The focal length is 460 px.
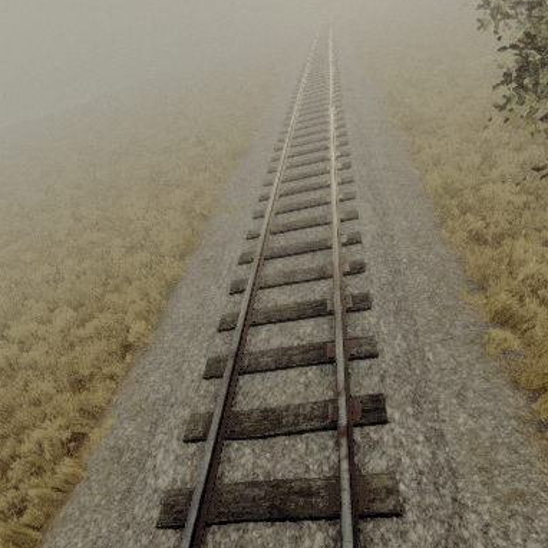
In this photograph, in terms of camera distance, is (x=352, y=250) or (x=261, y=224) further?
(x=261, y=224)

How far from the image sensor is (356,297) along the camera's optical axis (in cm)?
726

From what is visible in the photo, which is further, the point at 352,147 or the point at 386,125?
the point at 386,125

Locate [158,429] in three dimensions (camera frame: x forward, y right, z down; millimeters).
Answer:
(6161, -1558, 2094)

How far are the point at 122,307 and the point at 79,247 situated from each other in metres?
5.19

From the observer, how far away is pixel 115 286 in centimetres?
1130

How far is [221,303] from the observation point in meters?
8.26

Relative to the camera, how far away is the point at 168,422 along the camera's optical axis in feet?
20.1

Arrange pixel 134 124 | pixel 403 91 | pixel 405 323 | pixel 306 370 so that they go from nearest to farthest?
pixel 306 370 < pixel 405 323 < pixel 403 91 < pixel 134 124

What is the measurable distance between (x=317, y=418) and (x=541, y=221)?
6002 millimetres

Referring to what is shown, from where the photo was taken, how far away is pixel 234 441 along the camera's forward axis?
18.1 feet

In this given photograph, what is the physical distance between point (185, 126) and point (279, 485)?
2354 cm

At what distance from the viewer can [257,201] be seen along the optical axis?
12.1 metres

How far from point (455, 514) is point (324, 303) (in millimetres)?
3666

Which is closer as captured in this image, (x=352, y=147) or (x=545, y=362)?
(x=545, y=362)

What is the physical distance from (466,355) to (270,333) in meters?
2.82

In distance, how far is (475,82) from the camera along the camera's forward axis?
1701 cm

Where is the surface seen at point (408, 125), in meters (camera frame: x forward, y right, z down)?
(15.50, 4.51, -5.00)

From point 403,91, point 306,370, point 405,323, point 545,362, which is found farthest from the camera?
point 403,91

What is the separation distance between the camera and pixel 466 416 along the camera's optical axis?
515 centimetres

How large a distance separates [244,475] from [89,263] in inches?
346

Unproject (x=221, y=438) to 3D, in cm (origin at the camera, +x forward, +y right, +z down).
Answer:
(549, -63, 197)
